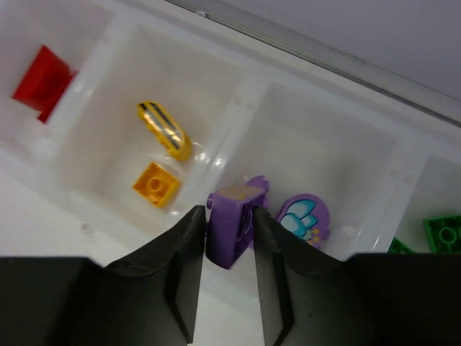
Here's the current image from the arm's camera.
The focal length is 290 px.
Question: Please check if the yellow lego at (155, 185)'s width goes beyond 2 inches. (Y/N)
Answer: N

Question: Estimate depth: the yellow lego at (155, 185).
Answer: ~10.3 inches

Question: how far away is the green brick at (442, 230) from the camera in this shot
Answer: ~9.3 inches

